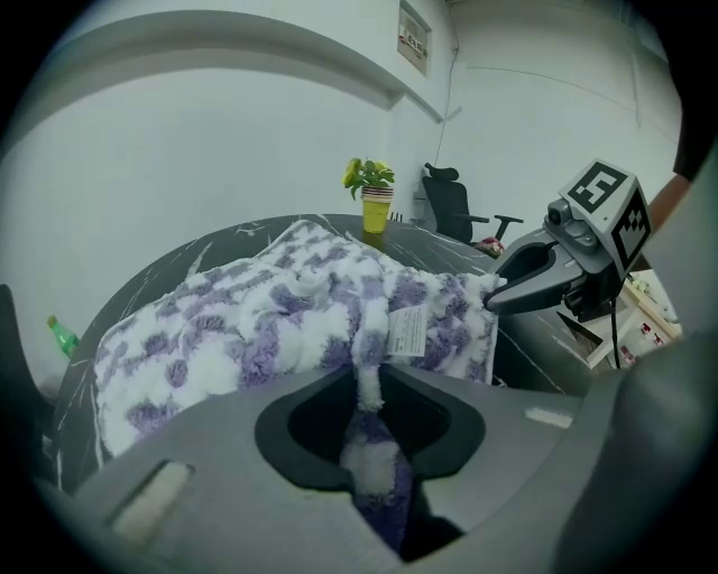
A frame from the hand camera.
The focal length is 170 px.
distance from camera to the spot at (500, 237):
1144 mm
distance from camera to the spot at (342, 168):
877 mm
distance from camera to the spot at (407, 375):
87 mm
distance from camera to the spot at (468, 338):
138 mm
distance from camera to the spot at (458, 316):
150 mm
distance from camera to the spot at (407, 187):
1277 mm
